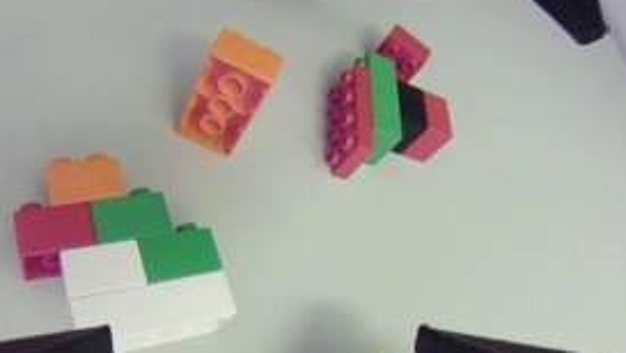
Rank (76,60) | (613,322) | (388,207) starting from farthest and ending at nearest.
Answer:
(613,322) → (388,207) → (76,60)

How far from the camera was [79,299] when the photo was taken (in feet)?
0.580

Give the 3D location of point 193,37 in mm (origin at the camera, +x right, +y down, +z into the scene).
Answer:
(-71, -85, 304)

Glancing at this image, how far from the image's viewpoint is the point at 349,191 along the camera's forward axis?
298mm

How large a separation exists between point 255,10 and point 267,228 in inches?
6.37

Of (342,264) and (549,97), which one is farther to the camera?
(549,97)

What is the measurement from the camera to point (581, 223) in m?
0.399

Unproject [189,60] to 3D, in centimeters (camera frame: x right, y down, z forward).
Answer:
(-7.1, -6.8, 29.4)

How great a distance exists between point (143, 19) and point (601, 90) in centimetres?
53.1

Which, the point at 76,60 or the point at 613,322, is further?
the point at 613,322

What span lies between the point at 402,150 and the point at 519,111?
0.170m

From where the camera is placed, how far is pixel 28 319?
0.187 meters

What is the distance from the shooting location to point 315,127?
31.1cm

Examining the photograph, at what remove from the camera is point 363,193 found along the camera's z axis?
0.302 m

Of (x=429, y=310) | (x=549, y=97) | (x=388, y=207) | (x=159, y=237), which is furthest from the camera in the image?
(x=549, y=97)

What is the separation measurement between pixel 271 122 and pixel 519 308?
0.198 m

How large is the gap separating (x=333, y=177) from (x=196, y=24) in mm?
128

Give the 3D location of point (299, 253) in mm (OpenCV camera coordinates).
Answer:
(-7, 39, 263)

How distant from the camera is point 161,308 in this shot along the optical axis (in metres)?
0.191

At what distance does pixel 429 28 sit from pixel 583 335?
0.912ft

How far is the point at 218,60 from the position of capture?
8.66 inches

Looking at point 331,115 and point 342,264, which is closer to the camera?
point 342,264

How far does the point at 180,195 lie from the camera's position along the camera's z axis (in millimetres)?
248
